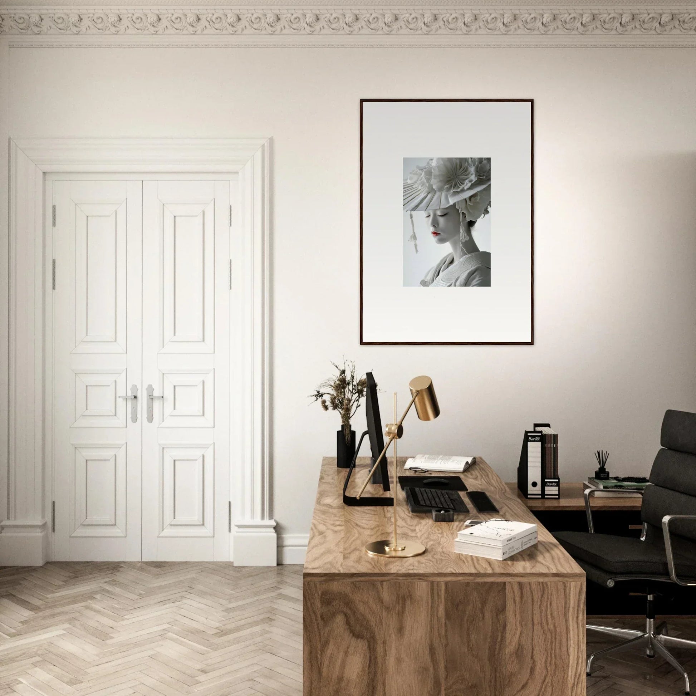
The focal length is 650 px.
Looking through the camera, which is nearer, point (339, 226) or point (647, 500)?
point (647, 500)

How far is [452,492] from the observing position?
2738 millimetres

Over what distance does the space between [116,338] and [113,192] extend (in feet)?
2.97

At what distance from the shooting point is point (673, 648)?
9.80ft

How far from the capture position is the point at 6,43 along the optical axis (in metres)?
3.94

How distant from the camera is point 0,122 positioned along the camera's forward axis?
394 cm

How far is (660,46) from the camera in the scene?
12.9 ft

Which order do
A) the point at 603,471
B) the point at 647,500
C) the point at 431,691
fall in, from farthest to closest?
the point at 603,471 → the point at 647,500 → the point at 431,691

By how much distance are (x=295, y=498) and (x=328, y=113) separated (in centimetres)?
238

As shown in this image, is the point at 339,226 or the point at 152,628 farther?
the point at 339,226

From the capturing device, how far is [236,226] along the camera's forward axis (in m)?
4.02

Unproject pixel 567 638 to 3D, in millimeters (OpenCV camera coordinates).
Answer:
(621, 823, 1831)

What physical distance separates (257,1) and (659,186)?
8.79ft

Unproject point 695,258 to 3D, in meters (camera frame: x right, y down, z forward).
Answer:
(2.12, -0.55, 3.95)

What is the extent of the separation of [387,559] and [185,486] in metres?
2.42

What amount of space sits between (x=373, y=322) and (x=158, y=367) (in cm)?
137

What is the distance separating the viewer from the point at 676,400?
3.98 meters

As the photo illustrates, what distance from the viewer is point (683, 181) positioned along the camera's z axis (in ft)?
13.0

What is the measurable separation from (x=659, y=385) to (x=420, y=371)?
1.47 meters

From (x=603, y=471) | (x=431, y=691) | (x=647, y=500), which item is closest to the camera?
(x=431, y=691)

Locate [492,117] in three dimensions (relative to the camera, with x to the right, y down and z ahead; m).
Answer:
(0.88, -1.41, 3.95)

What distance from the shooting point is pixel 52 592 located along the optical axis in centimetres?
357

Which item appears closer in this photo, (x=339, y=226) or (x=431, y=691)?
(x=431, y=691)
